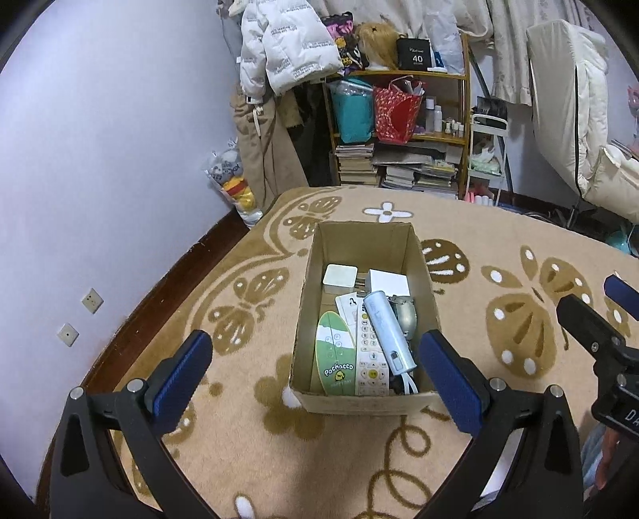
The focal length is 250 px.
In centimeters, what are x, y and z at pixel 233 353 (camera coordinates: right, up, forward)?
(-12.7, -14.2, 34.5)

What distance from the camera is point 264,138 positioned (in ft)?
3.466

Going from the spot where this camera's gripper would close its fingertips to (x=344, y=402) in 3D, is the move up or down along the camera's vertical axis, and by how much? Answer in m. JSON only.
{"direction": "down", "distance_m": 0.094}

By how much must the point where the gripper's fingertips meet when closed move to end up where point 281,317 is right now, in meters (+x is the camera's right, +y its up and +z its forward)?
(-0.055, -0.054, 0.254)

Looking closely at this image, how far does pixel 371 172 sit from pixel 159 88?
116.0 cm

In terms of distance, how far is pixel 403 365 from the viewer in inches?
9.85

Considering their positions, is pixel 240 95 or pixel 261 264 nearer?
pixel 261 264

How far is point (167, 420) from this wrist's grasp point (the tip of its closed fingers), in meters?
0.090

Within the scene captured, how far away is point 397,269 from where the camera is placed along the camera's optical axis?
0.402 metres

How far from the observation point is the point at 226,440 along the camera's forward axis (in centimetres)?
24.0

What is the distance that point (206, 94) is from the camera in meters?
1.001

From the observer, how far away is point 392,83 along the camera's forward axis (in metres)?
0.808

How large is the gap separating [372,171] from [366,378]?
3.655ft

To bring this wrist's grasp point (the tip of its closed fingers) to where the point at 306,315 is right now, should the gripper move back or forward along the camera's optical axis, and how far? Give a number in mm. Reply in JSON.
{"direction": "forward", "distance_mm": 146}

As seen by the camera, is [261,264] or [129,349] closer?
[261,264]

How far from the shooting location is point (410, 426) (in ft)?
0.765

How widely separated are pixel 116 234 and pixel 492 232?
1.306 metres

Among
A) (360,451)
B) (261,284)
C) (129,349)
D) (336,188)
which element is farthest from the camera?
(129,349)

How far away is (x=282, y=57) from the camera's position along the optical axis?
0.639 m

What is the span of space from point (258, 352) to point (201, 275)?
106.8cm

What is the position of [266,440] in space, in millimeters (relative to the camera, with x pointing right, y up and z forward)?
(-61, -221, 241)

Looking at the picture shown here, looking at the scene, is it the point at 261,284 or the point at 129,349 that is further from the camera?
the point at 129,349

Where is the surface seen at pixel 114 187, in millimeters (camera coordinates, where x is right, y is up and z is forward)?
(-852, 313, 744)

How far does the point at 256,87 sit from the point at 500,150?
1.319m

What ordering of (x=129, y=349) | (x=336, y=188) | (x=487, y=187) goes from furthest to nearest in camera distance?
(x=487, y=187)
(x=129, y=349)
(x=336, y=188)

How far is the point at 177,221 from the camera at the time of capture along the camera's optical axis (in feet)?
3.566

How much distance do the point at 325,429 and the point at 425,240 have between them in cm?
38.0
